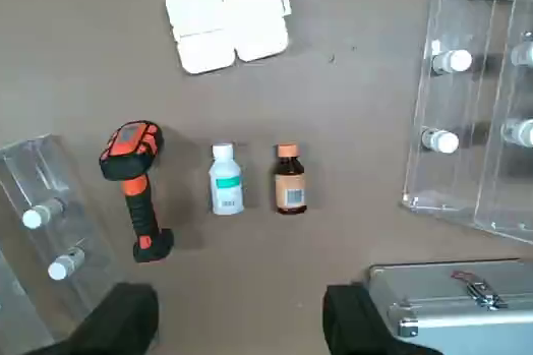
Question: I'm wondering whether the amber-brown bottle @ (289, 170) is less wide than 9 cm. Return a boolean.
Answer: True

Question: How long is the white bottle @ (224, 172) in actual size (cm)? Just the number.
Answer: 9.9

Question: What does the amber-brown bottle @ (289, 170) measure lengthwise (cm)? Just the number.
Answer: 9.9

